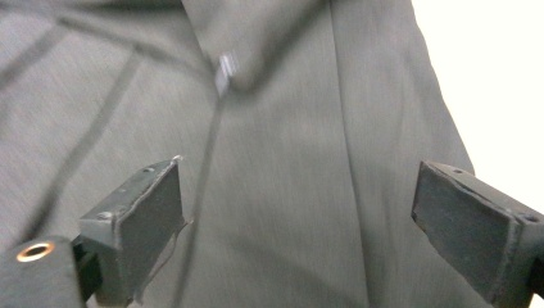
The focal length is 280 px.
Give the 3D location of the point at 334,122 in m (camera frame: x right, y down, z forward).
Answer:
(0.036, -0.018, 0.158)

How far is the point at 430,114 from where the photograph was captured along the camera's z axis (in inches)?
6.22

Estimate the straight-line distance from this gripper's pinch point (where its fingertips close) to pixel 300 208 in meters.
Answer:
0.03

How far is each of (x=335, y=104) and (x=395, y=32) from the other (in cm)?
7.1

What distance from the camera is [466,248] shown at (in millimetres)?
70

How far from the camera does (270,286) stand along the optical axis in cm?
12.5

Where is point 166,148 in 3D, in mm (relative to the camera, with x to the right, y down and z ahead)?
(-58, -3, 154)

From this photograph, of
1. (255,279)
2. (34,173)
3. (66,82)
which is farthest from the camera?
(66,82)

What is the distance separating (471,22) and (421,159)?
0.11m

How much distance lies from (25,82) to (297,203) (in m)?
0.18

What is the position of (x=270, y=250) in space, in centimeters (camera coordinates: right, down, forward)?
(-0.1, 4.6, 13.1)

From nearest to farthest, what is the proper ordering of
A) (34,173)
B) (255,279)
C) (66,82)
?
1. (255,279)
2. (34,173)
3. (66,82)

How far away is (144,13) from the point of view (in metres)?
0.19

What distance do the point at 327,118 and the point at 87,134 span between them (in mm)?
138

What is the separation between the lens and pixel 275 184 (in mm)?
145

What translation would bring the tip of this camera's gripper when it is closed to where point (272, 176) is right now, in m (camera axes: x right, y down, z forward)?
(-0.008, 0.005, 0.034)

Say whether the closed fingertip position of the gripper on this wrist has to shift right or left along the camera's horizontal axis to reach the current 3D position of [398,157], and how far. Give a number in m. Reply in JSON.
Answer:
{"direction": "right", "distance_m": 0.059}

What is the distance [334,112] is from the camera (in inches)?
6.35

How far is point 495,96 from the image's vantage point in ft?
0.53

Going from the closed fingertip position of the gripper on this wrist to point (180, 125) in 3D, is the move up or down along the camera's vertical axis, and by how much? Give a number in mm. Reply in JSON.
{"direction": "up", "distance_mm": 23}

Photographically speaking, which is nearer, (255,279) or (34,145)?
(255,279)

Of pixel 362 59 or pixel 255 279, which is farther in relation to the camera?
pixel 362 59

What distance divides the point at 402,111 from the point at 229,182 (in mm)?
106

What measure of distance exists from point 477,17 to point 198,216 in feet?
0.72

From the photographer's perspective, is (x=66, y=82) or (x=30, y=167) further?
(x=66, y=82)

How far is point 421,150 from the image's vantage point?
0.15m

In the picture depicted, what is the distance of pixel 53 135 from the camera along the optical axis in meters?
0.16
